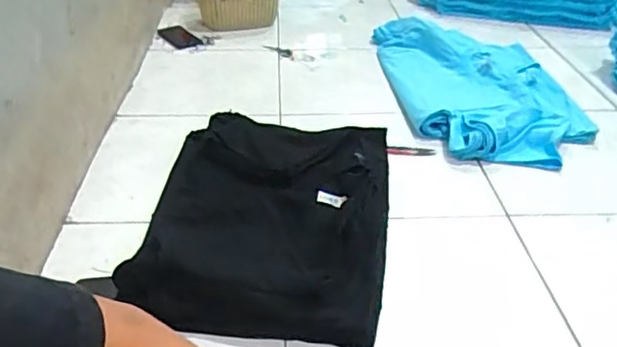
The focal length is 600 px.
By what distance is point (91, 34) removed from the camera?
119.2 centimetres

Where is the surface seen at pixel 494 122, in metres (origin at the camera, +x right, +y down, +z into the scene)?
(0.381, -0.106, 1.235)

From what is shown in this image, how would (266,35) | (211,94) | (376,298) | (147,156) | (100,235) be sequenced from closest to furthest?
(376,298) → (100,235) → (147,156) → (211,94) → (266,35)

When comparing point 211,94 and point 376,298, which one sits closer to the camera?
point 376,298

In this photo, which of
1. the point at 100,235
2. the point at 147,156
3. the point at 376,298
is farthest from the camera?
the point at 147,156

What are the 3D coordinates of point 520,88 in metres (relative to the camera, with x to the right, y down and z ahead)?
(0.478, -0.193, 1.363)

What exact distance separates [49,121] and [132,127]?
0.316 metres

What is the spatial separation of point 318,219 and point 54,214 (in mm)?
438

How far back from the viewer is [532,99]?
1.333 m

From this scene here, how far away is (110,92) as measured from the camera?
128.7 centimetres

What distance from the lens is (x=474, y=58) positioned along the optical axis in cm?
150.1

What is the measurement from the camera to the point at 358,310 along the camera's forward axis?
80.0 cm

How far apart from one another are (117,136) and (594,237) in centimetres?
93.6

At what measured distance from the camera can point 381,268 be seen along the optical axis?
0.892m

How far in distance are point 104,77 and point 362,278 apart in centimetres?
73.7

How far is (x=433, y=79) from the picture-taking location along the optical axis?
4.792ft

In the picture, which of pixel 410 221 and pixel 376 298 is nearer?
pixel 376 298

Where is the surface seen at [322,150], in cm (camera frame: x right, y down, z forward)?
(2.6, -4.3, 110.7)

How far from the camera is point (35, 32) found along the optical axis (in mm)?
908

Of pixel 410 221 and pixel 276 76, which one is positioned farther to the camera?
pixel 276 76

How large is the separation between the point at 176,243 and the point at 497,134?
68.7cm

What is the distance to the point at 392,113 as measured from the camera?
1.354m

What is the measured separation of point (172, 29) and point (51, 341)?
1.525m
